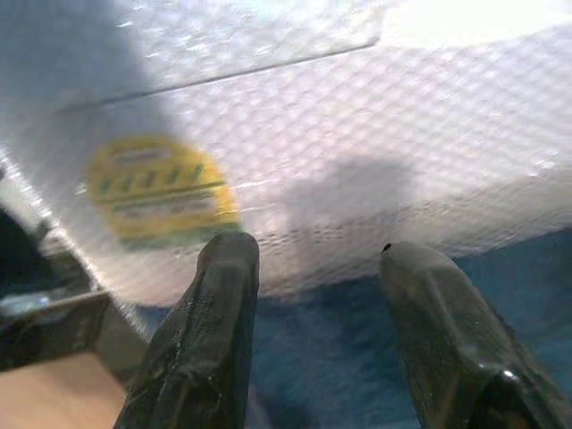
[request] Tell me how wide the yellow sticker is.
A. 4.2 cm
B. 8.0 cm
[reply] B. 8.0 cm
